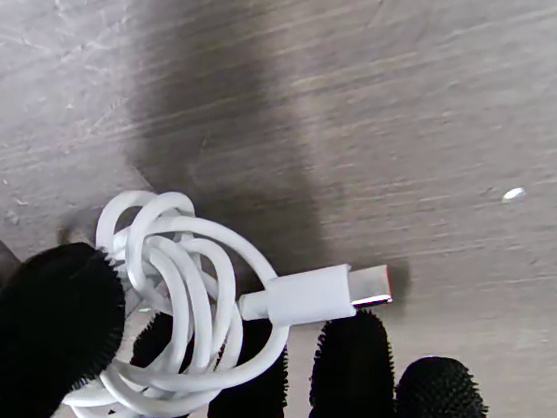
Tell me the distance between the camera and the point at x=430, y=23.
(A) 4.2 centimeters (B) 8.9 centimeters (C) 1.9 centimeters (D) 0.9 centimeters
B
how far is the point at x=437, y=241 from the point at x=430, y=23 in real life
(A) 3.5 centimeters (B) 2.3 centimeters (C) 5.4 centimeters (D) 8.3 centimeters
C
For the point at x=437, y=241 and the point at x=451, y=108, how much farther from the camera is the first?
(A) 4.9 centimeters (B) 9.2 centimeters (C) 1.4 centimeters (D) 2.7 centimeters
D
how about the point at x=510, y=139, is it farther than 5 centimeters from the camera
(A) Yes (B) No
A
